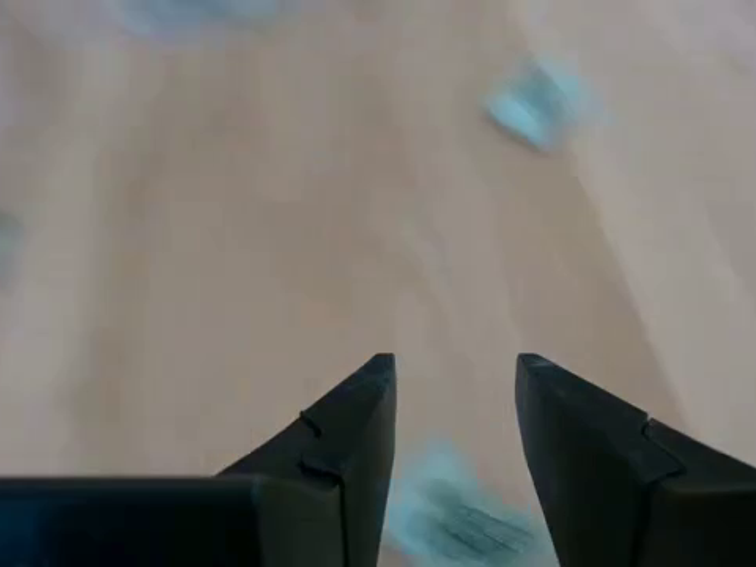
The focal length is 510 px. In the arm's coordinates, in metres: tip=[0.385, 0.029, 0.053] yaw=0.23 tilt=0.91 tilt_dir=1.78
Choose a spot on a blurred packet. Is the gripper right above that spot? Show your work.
Blurred packet: pixel (451, 514)
Where the gripper would land: (435, 447)
Error right in the picture: about 0.005 m
Error up in the picture: about -0.020 m
Picture right, in the arm's axes = (cos(yaw), sin(yaw)) = (cos(0.23), sin(0.23)) = (0.974, 0.228)
Picture up, in the arm's axes = (-sin(yaw), cos(yaw)) = (-0.228, 0.974)
Move = error right * picture right + error up * picture up = 0.005 * (0.974, 0.228) + (-0.020) * (-0.228, 0.974) = (0.009, -0.018) m
New position = tip + move = (0.385, 0.029) + (0.009, -0.018) = (0.394, 0.011) m
Distance to move = sqrt(0.009^2 + (-0.018)^2) = 0.02012 m
Lined up (within 0.02 m)? 0.02012 >= 0.02, so no
